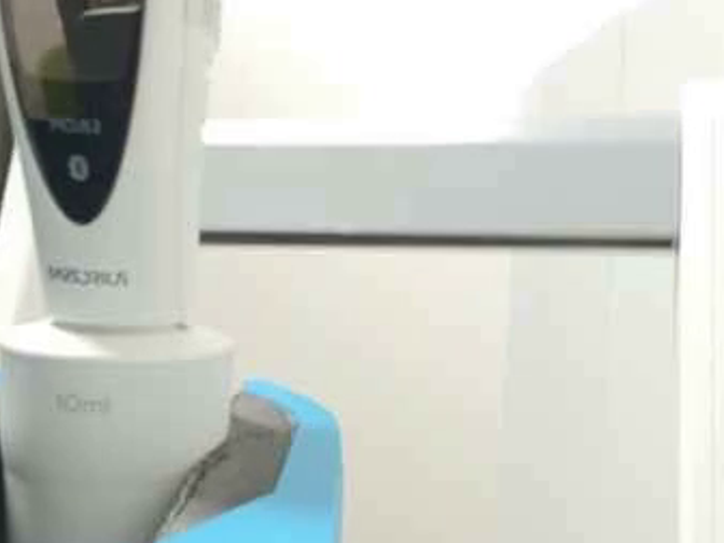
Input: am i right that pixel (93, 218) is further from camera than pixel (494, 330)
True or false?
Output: False.
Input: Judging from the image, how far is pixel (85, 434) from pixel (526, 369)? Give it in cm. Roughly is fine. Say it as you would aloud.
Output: Fifty centimetres.
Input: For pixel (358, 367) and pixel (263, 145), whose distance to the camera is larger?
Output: Pixel (358, 367).
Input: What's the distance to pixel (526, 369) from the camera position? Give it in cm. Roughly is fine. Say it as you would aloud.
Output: Fifty-nine centimetres.
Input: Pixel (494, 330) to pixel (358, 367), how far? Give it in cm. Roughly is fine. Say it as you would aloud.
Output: Eighteen centimetres.
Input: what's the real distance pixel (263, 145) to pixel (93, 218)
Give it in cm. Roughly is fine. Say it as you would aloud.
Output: Twenty-eight centimetres.
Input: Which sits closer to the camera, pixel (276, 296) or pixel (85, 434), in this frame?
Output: Pixel (85, 434).
